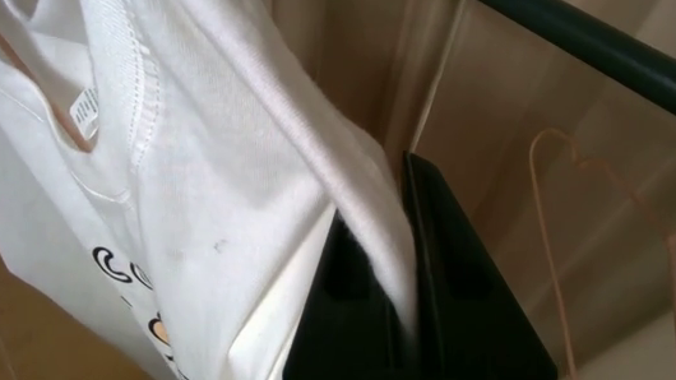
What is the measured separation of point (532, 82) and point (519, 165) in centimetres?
12.3

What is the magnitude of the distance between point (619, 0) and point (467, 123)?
0.767 feet

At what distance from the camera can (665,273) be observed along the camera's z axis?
0.445 metres

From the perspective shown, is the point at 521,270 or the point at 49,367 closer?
the point at 521,270

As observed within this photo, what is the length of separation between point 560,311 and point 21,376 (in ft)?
4.160

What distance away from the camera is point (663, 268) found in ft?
1.454

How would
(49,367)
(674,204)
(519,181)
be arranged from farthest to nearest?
(49,367) > (519,181) > (674,204)

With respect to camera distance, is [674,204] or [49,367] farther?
[49,367]

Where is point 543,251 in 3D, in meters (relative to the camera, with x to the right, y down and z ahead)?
(0.298, 0.089, 0.578)

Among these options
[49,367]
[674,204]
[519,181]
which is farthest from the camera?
[49,367]

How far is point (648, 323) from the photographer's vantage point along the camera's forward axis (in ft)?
1.634

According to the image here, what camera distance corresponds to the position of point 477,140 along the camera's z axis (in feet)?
1.873

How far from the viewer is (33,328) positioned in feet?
3.693

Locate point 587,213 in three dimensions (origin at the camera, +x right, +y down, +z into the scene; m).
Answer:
(0.308, 0.029, 0.489)

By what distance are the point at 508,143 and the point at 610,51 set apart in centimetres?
34.2

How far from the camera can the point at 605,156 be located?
17.08 inches

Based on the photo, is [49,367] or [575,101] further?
[49,367]

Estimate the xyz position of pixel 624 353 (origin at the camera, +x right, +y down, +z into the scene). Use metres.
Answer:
(0.406, 0.233, 0.558)

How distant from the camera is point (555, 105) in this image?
45.0cm

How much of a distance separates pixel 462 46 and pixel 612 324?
43.1cm

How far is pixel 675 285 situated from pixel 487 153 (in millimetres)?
265

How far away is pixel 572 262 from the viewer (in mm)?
546

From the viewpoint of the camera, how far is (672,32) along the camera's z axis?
33.5cm
